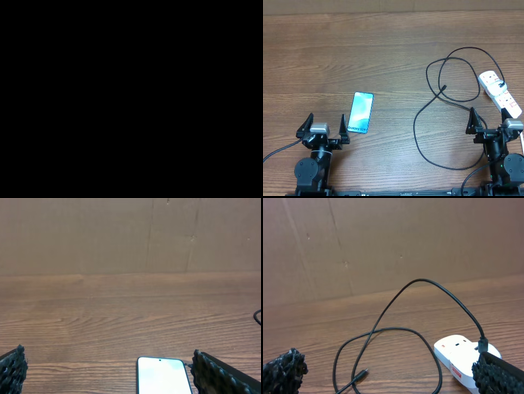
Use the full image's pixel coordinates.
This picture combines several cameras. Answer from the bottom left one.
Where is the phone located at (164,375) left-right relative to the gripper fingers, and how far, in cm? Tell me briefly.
8.1 centimeters to the right.

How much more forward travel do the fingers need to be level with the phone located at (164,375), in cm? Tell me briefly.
11.6 centimeters or so.

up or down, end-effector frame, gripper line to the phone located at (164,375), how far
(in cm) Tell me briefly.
Nudge it 15.2 centimeters down.

